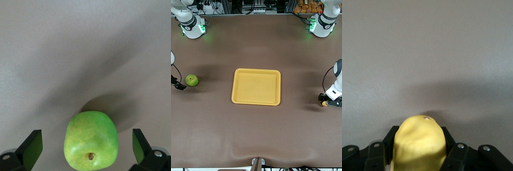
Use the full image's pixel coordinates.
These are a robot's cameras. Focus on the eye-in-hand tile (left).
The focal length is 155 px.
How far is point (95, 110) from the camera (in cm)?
24.7
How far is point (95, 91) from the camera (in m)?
0.235
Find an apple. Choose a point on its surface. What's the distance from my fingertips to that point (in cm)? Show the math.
Where the fingertips would meet: pixel (87, 132), depth: about 16.4 cm
Apple: pixel (91, 140), depth: about 19.6 cm
Forward = object depth - fingertip depth = 19.6 - 16.4 = 3.2 cm
Right of the fingertips: about 0.3 cm
Down from the fingertips: about 2.3 cm
Straight-line distance = sqrt(forward^2 + right^2 + down^2) = sqrt(3.2^2 + 0.3^2 + 2.3^2) = 4.0 cm
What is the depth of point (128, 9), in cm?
19.5
